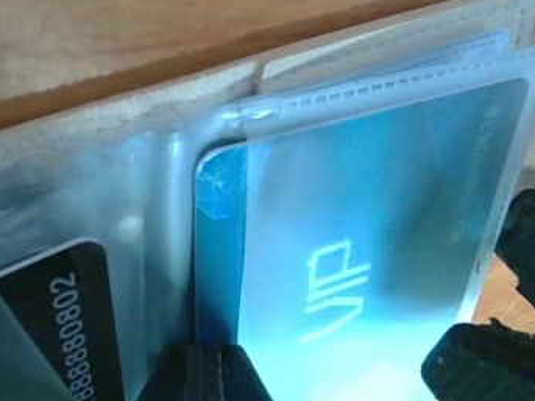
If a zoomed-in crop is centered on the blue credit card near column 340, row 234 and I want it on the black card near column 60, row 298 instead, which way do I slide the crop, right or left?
Left
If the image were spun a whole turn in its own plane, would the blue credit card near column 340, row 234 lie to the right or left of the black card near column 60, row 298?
Right
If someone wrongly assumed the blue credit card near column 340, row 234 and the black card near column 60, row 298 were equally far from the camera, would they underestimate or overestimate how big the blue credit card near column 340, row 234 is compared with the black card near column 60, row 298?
Underestimate
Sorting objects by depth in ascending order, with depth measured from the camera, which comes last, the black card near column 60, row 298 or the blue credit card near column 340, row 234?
The blue credit card
